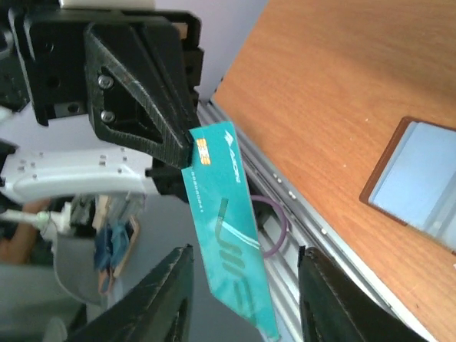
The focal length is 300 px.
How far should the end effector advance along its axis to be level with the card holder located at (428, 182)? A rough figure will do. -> 171 mm
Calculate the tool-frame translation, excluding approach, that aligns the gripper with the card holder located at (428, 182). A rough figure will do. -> right by 171 mm, down by 73 mm
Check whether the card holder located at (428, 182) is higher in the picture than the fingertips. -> yes
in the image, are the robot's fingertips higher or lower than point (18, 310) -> higher
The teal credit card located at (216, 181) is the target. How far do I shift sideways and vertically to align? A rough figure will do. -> left by 12 mm, up by 10 mm
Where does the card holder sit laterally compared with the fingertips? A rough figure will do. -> right by 171 mm
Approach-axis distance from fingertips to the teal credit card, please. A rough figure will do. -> 34 mm
